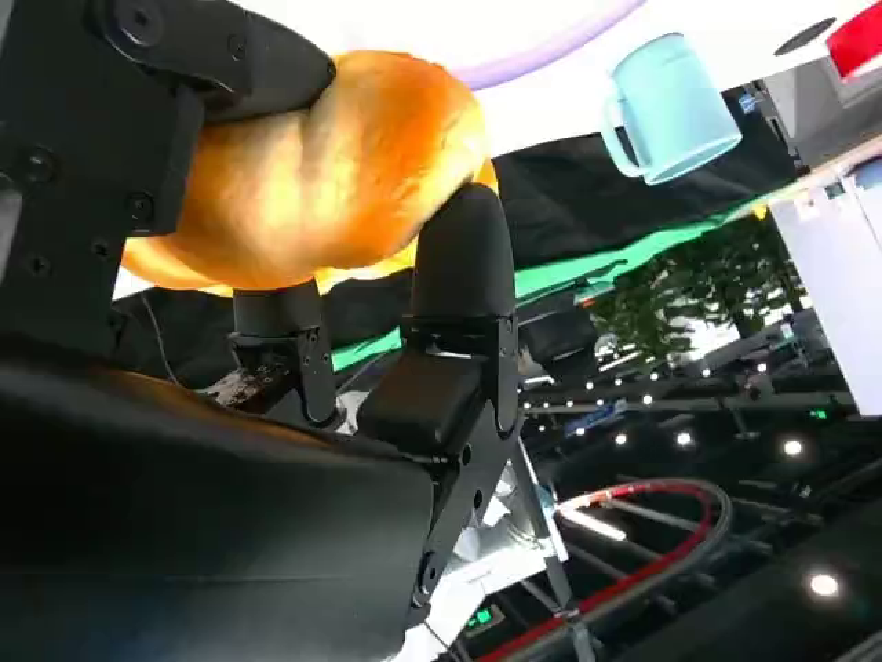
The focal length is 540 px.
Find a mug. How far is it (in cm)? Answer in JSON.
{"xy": [681, 124], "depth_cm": 42.1}
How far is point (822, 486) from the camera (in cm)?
418.3
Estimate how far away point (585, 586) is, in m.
4.51
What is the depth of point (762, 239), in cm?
354.1
